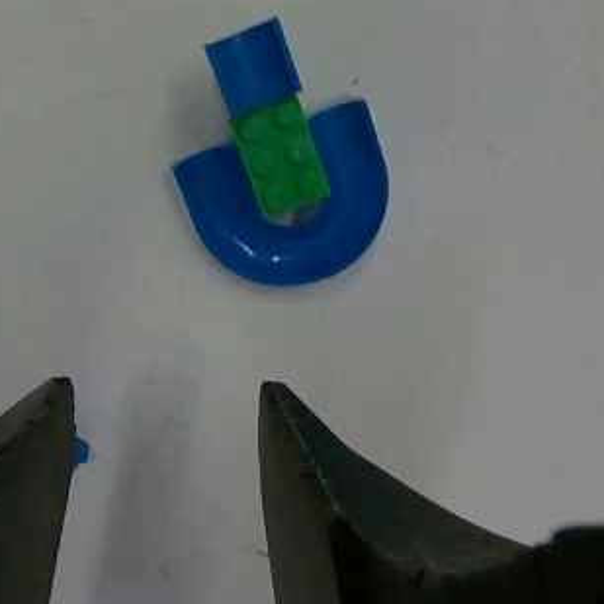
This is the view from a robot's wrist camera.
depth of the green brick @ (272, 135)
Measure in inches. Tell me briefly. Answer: Measured from the camera, the green brick @ (272, 135) is 6.5 inches away.
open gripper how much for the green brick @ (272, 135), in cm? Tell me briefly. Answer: The real width of the green brick @ (272, 135) is roughly 1.6 centimetres.
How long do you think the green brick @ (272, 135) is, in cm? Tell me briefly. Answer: In the real world, the longest dimension of the green brick @ (272, 135) is about 2.3 centimetres.
